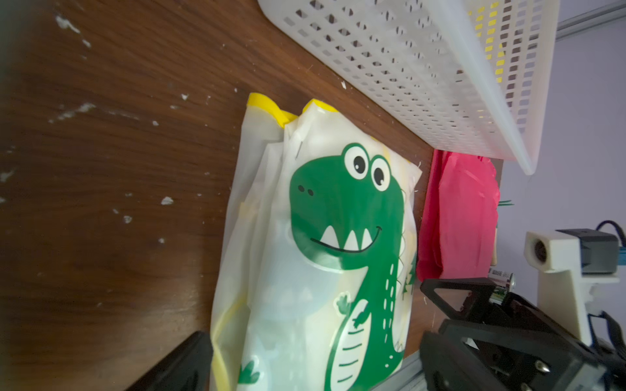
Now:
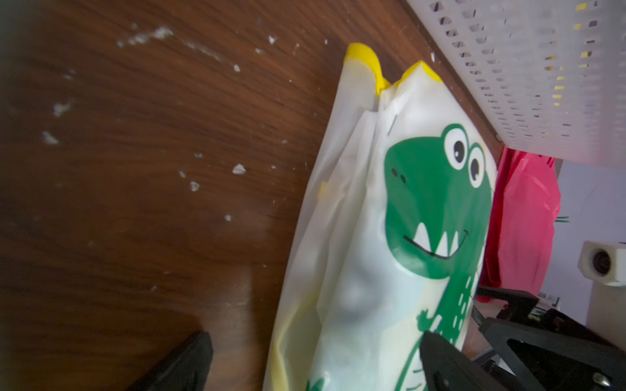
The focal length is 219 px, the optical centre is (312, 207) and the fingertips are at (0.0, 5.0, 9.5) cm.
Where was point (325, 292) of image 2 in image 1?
[250, 291]
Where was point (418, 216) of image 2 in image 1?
[326, 220]
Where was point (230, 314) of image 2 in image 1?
[173, 319]
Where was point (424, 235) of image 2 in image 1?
[332, 235]
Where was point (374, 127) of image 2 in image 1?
[280, 154]
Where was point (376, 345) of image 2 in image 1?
[300, 330]
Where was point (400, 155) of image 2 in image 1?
[307, 174]
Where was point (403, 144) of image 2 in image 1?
[309, 164]
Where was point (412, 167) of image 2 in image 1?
[318, 182]
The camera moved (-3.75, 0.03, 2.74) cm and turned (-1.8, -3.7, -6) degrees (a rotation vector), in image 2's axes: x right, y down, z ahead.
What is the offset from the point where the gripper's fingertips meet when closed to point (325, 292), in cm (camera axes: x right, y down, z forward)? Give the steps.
Match in image 1: (250, 291)
Lens distortion: small
With the camera's turn undone = (250, 291) rotated by (1.8, 3.7, 6) degrees = (258, 276)
Disparity in x = 258 − 325 = -67 px
Pixels from centre = 258 − 312 = -54 px
Depth = (focal length × move right − pixels from centre × move ahead) ÷ disparity = (219 × (-3.75) − (-54) × 2.74) ÷ (-67) = (-821.25 − (-147.96)) ÷ (-67) = -673.29 ÷ (-67) = 10.0 cm
Right of the camera ≈ 0.6 cm
Down from the camera ≈ 3.6 cm
From the fingertips = (right, down, depth) − fingertips = (0.6, 3.6, 10.0) − (0.0, 5.0, 9.5) = (0.6, -1.4, 0.5) cm
Between the fingers? maybe
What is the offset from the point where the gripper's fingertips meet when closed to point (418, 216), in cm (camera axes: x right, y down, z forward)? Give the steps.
Match in image 1: (326, 220)
Lens distortion: small
With the camera's turn undone = (326, 220) rotated by (1.8, 3.7, 6) degrees = (339, 215)
Disparity in x = 339 − 418 = -79 px
Pixels from centre = 339 − 312 = 27 px
Depth = (focal length × move right − pixels from centre × move ahead) ÷ disparity = (219 × (-3.75) − 27 × 2.74) ÷ (-79) = (-821.25 − 73.98) ÷ (-79) = -895.23 ÷ (-79) = 11.3 cm
Right of the camera = (x − centre x) × depth ÷ focal length = (418 − 312) × 11.3 ÷ 219 = 5.5 cm
Down from the camera = (y − centre y) × depth ÷ focal length = (216 − 207) × 11.3 ÷ 219 = 0.5 cm
From the fingertips = (right, down, depth) − fingertips = (5.5, 0.5, 11.3) − (0.0, 5.0, 9.5) = (5.5, -4.5, 1.8) cm
Between the fingers? no
